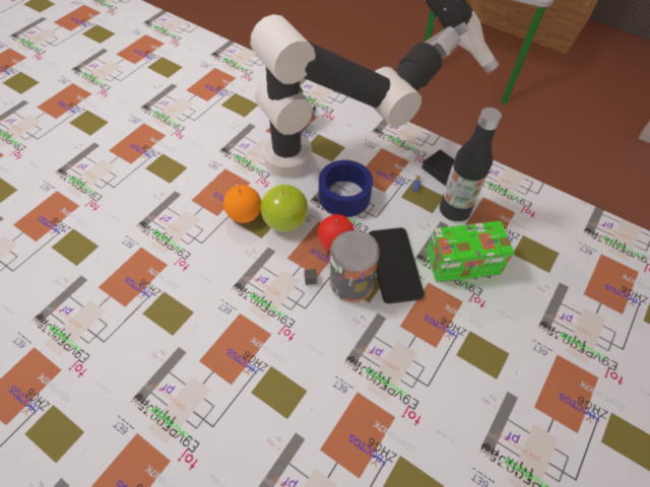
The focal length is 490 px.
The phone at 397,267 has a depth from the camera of 83.9 centimetres.
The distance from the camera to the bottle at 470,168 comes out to 78.9 centimetres.
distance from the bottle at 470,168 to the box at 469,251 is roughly 13.3 centimetres
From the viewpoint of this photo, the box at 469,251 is 78.3 centimetres away.
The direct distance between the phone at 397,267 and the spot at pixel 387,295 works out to 5.9 centimetres.
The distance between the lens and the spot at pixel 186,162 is 97.8 centimetres.
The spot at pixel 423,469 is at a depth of 67.1 centimetres.
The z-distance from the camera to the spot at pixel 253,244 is 87.3 centimetres.
